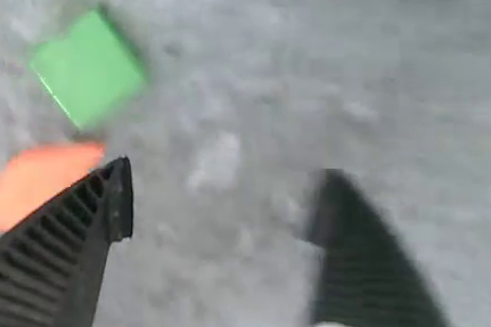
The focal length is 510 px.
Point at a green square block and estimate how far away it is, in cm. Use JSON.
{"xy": [89, 70], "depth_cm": 20.1}
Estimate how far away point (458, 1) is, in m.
0.201
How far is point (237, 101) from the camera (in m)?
0.212
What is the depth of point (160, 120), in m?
0.215
